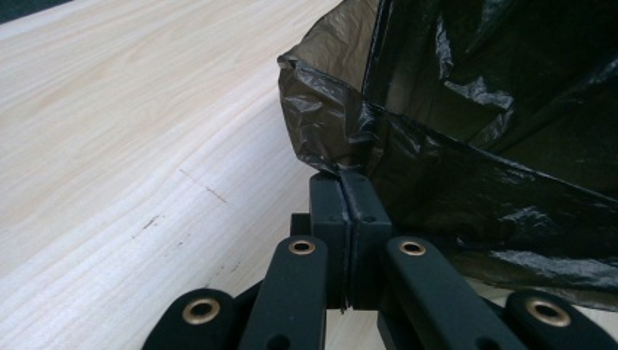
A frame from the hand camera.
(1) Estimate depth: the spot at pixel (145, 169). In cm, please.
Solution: 23.5
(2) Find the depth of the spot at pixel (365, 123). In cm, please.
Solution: 13.1
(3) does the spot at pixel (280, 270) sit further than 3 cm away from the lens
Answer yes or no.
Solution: yes
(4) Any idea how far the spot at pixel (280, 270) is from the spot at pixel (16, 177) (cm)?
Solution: 24.9
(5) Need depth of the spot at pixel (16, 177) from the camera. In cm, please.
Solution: 21.7
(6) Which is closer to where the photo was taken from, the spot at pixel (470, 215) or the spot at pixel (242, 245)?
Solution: spot at pixel (470, 215)
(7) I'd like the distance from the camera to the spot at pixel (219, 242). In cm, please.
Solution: 21.4
